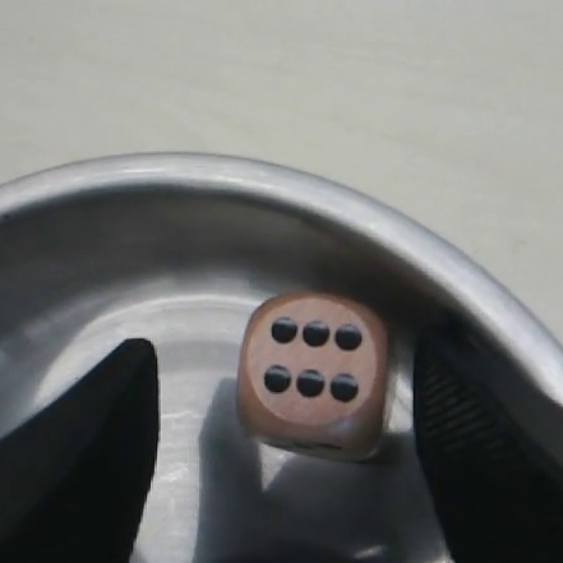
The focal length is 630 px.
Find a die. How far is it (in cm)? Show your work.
Pixel: (314, 364)
Edges: (238, 365), (387, 383)
Apparent size = sqrt((387 - 238)^2 + (383 - 365)^2) = 150 px
Real size: about 2.9 cm
Distance = focal length * real size / apparent size = 630 * 2.9 / 150 = 12.2 cm
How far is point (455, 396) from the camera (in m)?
0.096
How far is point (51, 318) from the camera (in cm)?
15.4
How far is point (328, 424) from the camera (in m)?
0.117
